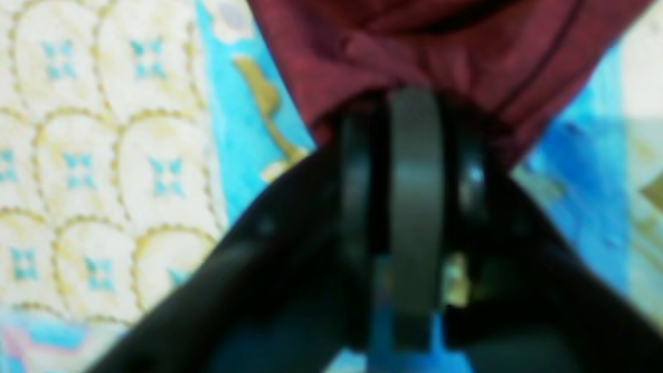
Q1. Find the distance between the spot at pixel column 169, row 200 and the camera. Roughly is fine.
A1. 15 cm

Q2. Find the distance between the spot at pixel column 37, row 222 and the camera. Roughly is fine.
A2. 18 cm

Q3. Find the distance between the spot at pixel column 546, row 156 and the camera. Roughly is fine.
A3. 11 cm

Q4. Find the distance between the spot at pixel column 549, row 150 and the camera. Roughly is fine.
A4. 11 cm

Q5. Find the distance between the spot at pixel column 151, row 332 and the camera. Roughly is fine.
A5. 7 cm

